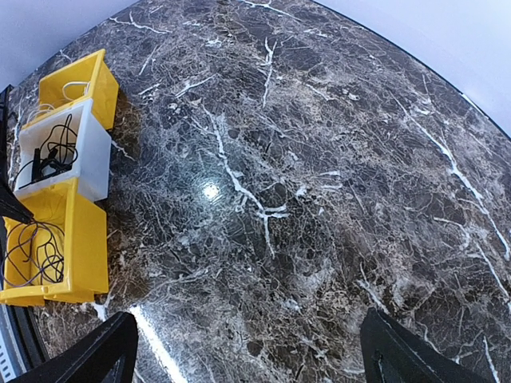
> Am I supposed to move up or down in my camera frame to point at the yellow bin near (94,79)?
Up from the camera's view.
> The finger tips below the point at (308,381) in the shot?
No.
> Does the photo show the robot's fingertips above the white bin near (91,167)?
No.
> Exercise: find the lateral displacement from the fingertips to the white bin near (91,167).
Estimate: 189 mm to the left.
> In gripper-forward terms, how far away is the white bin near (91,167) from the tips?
Estimated 212 mm.
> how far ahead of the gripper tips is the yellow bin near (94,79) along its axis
Around 291 mm to go.
